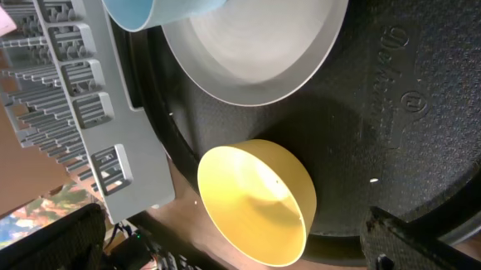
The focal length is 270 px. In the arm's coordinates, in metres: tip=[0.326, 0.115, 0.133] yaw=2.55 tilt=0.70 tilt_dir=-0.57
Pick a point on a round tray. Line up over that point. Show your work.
Round tray: pixel (386, 125)
Where the gripper would land: (358, 106)
Gap right in the image ≈ 0.021 m
Gap up in the image ≈ -0.009 m
Image right, in the arm's axes = (cos(yaw), sin(yaw)) = (cos(2.55), sin(2.55)) = (-0.830, 0.558)
Image up, in the arm's axes = (-sin(yaw), cos(yaw)) = (-0.558, -0.830)
Move = gap right · image right + gap up · image up = 0.021 · (-0.830, 0.558) + (-0.009) · (-0.558, -0.830) = (-0.012, 0.019) m
Goal = tip + move = (0.326, 0.115) + (-0.012, 0.019) = (0.314, 0.134) m
Length of the move = √((-0.012)² + 0.019²) = 0.022 m
Lined up before moving (within 0.02 m)? 0.022 ≥ 0.02, so no
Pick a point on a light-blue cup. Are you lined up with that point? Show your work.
Light-blue cup: pixel (161, 2)
Where the gripper would land: (358, 106)
Gap right in the image ≈ -0.106 m
Gap up in the image ≈ 0.068 m
Image right, in the arm's axes = (cos(yaw), sin(yaw)) = (cos(2.55), sin(2.55)) = (-0.830, 0.558)
Image up, in the arm's axes = (-sin(yaw), cos(yaw)) = (-0.558, -0.830)
Move = gap right · image right + gap up · image up = -0.106 · (-0.830, 0.558) + 0.068 · (-0.558, -0.830) = (0.050, -0.116) m
Goal = tip + move = (0.326, 0.115) + (0.050, -0.116) = (0.376, -0.001) m
Length of the move = √(0.050² + (-0.116)²) = 0.126 m
Lined up (within 0.02 m)? 0.126 ≥ 0.02, so no
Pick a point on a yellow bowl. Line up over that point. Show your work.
Yellow bowl: pixel (256, 190)
Where the gripper would land: (358, 106)
Gap right in the image ≈ -0.081 m
Gap up in the image ≈ -0.118 m
Image right, in the arm's axes = (cos(yaw), sin(yaw)) = (cos(2.55), sin(2.55)) = (-0.830, 0.558)
Image up, in the arm's axes = (-sin(yaw), cos(yaw)) = (-0.558, -0.830)
Move = gap right · image right + gap up · image up = -0.081 · (-0.830, 0.558) + (-0.118) · (-0.558, -0.830) = (0.133, 0.053) m
Goal = tip + move = (0.326, 0.115) + (0.133, 0.053) = (0.459, 0.168) m
Length of the move = √(0.133² + 0.053²) = 0.143 m
Lined up before moving (within 0.02 m)? 0.143 ≥ 0.02, so no
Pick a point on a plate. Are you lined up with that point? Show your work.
Plate: pixel (251, 49)
Where the gripper would land: (358, 106)
Gap right in the image ≈ -0.095 m
Gap up in the image ≈ 0.029 m
Image right, in the arm's axes = (cos(yaw), sin(yaw)) = (cos(2.55), sin(2.55)) = (-0.830, 0.558)
Image up, in the arm's axes = (-sin(yaw), cos(yaw)) = (-0.558, -0.830)
Move = gap right · image right + gap up · image up = -0.095 · (-0.830, 0.558) + 0.029 · (-0.558, -0.830) = (0.063, -0.077) m
Goal = tip + move = (0.326, 0.115) + (0.063, -0.077) = (0.389, 0.038) m
Length of the move = √(0.063² + (-0.077)²) = 0.099 m
Lined up (within 0.02 m)? 0.099 ≥ 0.02, so no
